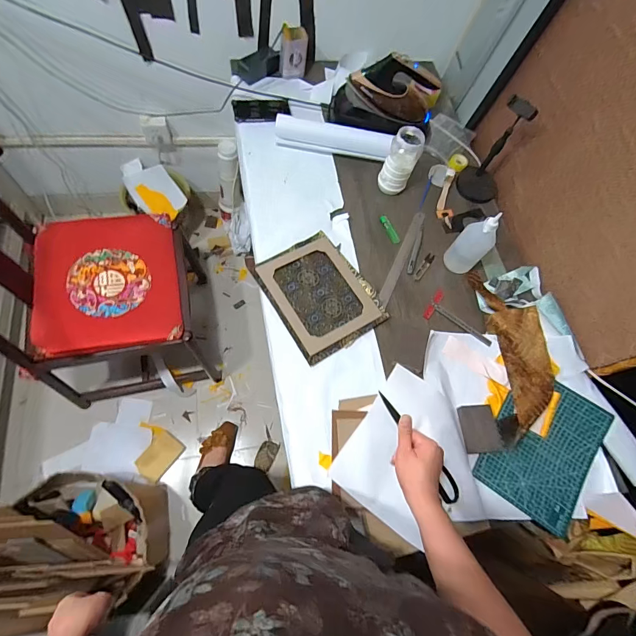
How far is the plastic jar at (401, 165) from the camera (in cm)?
96.8
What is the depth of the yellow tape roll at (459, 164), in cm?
111.4
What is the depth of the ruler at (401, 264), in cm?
95.5
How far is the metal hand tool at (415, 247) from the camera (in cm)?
97.2
